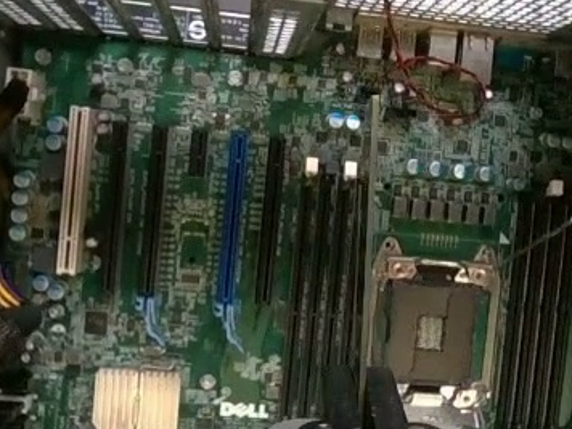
Tell me the distance from the camera to the motherboard at <261, 214>. In mm, please.
Answer: It's about 341 mm away.
Tell me the distance from the camera to pixel <559, 389>. In mm, please.
Answer: It's about 361 mm away.
Tell me the distance from the camera to pixel <461, 172>. In mm, please.
Answer: It's about 343 mm away.
Tell me the distance from the camera to pixel <87, 359>. In mm, please.
Answer: It's about 338 mm away.
Tell me the distance from the camera to pixel <130, 37>. In mm, please.
Answer: It's about 328 mm away.
Tell me the distance from the camera to pixel <68, 410>. In mm, please.
Answer: It's about 337 mm away.
